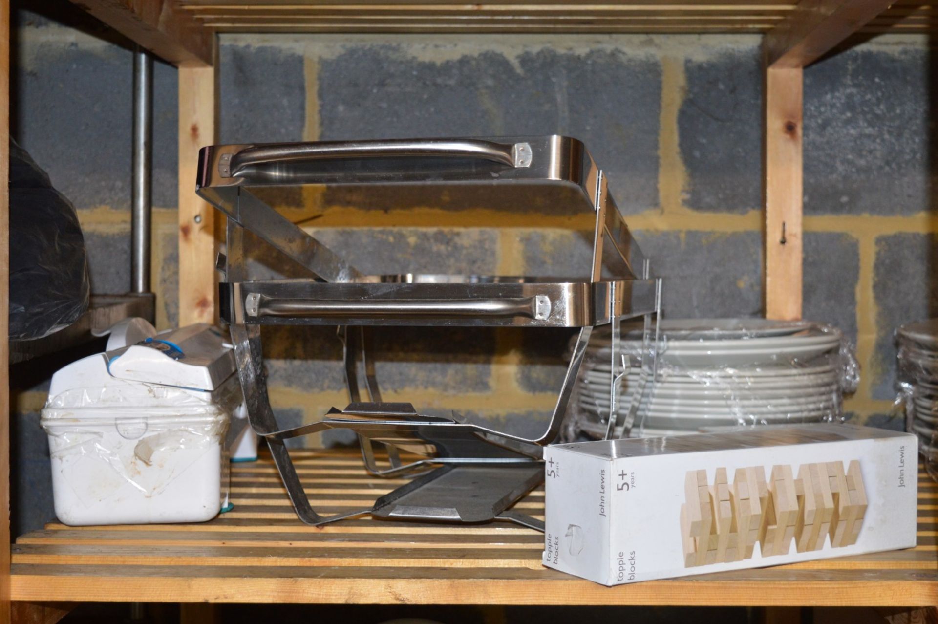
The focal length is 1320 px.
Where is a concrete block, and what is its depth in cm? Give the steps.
Pixel: (502, 101)
Edge pixels: (319, 76), (656, 118)
Size in the image = √((656 - 319)² + (118 - 76)²) = 340 px
Actual size ≈ 40.5 cm
Depth = focal length · actual size / size in the image = 1320 · 40.5 / 340 = 157.2 cm
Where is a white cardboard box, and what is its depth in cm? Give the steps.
Pixel: (726, 500)
Edge pixels: (546, 517), (917, 481)
Size in the image = √((917 - 546)² + (517 - 481)²) = 373 px
Actual size ≈ 31.4 cm
Depth = focal length · actual size / size in the image = 1320 · 31.4 / 373 = 111.1 cm
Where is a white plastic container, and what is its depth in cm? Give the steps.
Pixel: (143, 432)
Edge pixels: (61, 520), (224, 345)
Size in the image = √((224 - 61)² + (520 - 345)²) = 239 px
Actual size ≈ 22.1 cm
Depth = focal length · actual size / size in the image = 1320 · 22.1 / 239 = 122.1 cm
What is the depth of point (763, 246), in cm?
156.1
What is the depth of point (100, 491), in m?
1.219
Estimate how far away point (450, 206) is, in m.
1.575
